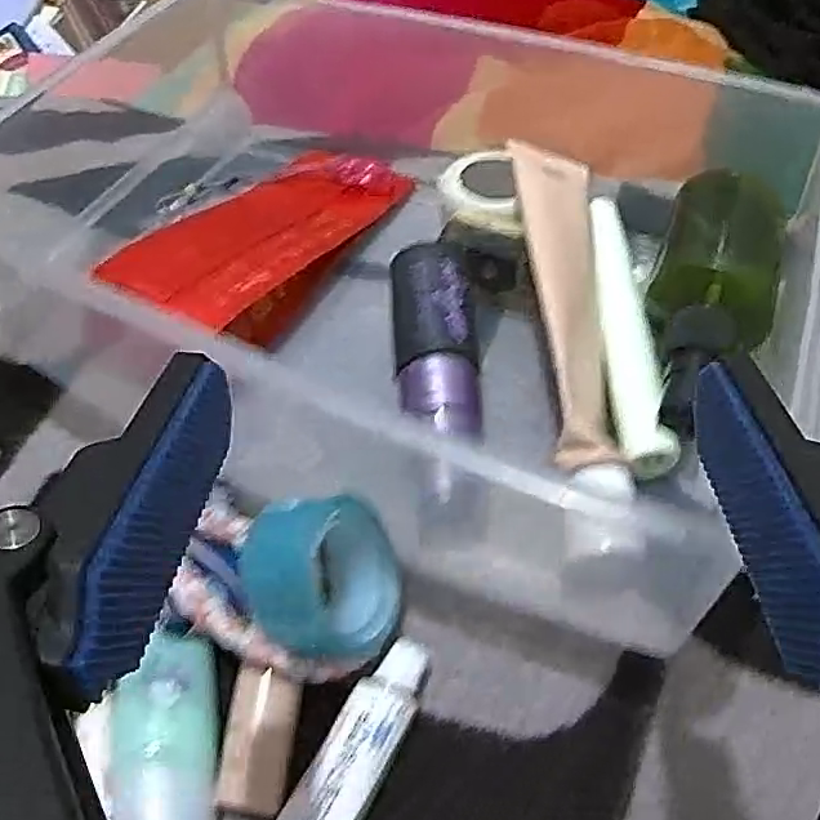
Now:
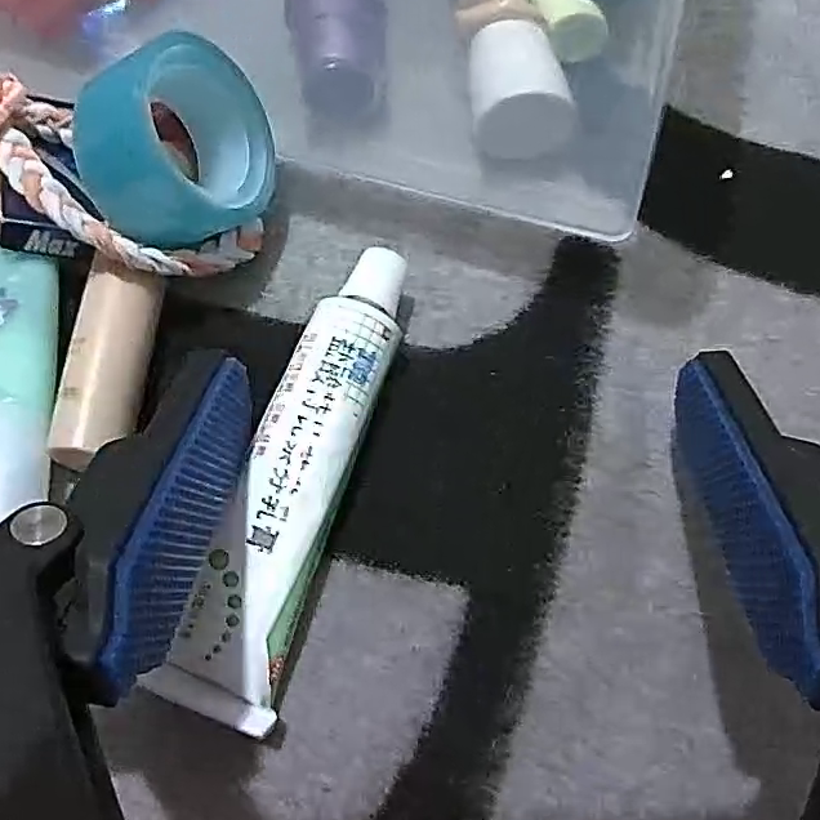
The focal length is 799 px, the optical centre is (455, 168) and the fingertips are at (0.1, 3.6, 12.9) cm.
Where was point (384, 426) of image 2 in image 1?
[478, 793]
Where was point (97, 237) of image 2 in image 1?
[261, 653]
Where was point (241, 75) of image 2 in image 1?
[376, 521]
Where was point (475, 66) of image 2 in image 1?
[567, 508]
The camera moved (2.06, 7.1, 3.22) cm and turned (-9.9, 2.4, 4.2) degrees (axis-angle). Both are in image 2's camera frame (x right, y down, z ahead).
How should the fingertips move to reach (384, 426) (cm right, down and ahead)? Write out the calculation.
In image 1: (478, 793)
Lens distortion: too large to triangulate
Depth ≈ 13.0 cm
Right of the camera ≈ -1.2 cm
Down from the camera ≈ 4.4 cm
From the fingertips = (right, down, depth) - fingertips = (-1.2, 4.4, 13.0) - (0.1, 3.6, 12.9) = (-1.3, 0.8, 0.1) cm
Between the fingers? yes
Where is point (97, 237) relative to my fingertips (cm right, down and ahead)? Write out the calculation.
In image 1: (261, 653)
Lens distortion: too large to triangulate
Depth ≈ 13.1 cm
Right of the camera ≈ -6.3 cm
Down from the camera ≈ 1.2 cm
From the fingertips = (right, down, depth) - fingertips = (-6.3, 1.2, 13.1) - (0.1, 3.6, 12.9) = (-6.4, -2.4, 0.2) cm
Between the fingers? no
